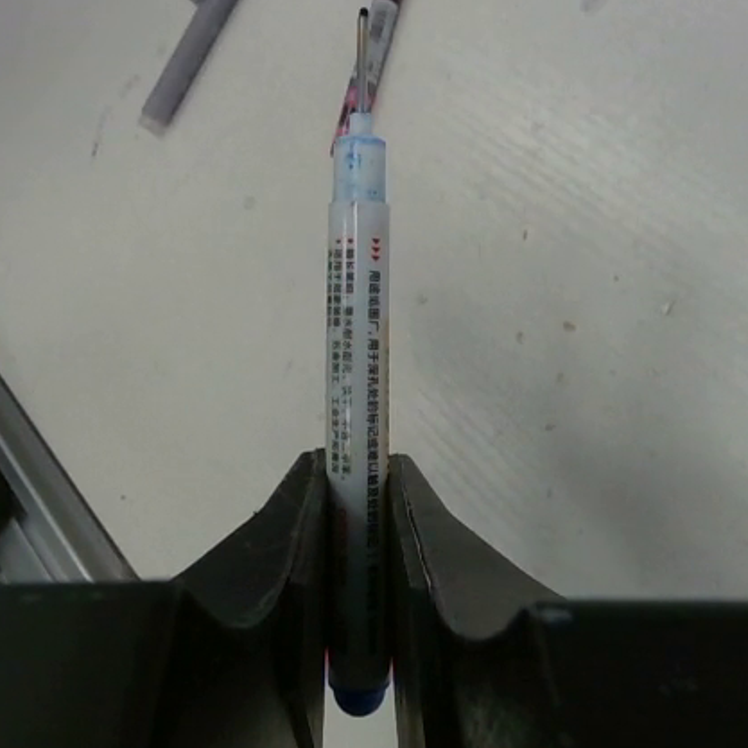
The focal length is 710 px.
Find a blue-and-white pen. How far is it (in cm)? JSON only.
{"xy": [356, 253], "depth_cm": 11.9}
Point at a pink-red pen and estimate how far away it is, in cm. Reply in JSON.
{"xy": [388, 13], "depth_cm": 25.3}
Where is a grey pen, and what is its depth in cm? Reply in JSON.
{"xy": [212, 13], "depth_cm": 28.8}
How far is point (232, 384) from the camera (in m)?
0.28
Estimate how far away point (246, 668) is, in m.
0.04
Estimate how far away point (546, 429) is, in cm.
22.0
